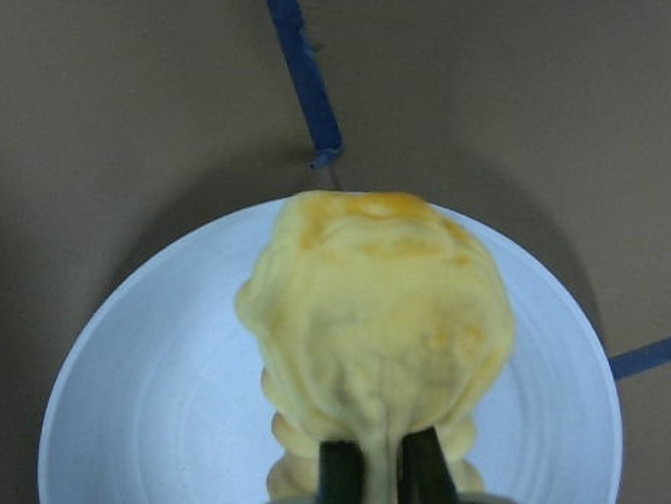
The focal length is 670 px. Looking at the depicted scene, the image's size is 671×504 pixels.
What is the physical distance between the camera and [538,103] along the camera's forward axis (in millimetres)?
237

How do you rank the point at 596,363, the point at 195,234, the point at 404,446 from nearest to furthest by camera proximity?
the point at 404,446, the point at 195,234, the point at 596,363

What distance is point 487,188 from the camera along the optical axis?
24.3 cm

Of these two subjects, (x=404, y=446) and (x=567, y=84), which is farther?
(x=567, y=84)

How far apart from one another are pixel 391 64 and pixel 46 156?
0.121m

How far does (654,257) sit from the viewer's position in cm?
25.6

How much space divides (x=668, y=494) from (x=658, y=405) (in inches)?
1.63

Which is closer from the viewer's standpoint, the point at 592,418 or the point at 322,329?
the point at 322,329

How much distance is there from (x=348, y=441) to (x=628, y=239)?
157 millimetres

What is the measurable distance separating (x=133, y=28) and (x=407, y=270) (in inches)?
5.14

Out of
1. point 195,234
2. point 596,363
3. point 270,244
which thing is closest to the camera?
point 270,244

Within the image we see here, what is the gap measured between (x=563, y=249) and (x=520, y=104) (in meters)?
0.057

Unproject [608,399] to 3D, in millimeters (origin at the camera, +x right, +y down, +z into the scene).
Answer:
(95, 51, 238)

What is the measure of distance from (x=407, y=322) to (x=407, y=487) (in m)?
0.034

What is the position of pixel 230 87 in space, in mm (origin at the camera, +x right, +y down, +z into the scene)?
(-36, -56, 225)

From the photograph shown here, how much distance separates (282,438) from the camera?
6.41 inches

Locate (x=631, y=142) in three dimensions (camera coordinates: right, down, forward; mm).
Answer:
(108, -40, 244)

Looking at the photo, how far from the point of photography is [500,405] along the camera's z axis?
0.258 meters

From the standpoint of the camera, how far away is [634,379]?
0.268 metres

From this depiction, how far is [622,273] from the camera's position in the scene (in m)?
0.256

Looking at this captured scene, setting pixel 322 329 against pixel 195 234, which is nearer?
pixel 322 329

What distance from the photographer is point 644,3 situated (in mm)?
233

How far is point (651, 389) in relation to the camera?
270 millimetres
